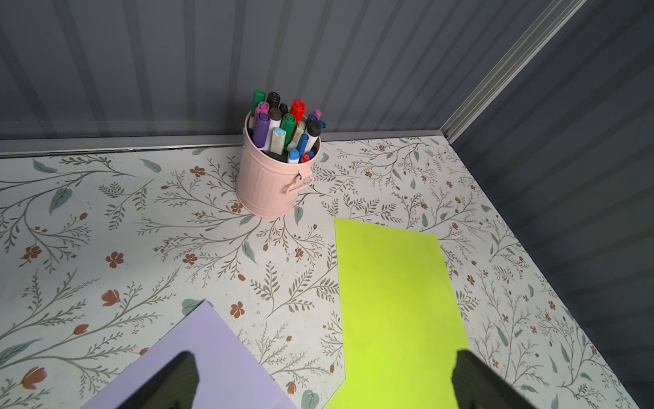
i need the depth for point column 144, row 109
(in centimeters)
Somewhere near 37.5 cm.
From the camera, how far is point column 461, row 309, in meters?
Roughly 0.439 m from the viewpoint.
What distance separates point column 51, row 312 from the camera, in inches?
Approximately 9.8 in.
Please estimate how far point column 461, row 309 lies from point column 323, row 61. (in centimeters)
approx 43.7 cm
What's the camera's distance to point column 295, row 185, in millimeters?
About 343 mm.
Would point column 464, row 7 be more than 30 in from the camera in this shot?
No.
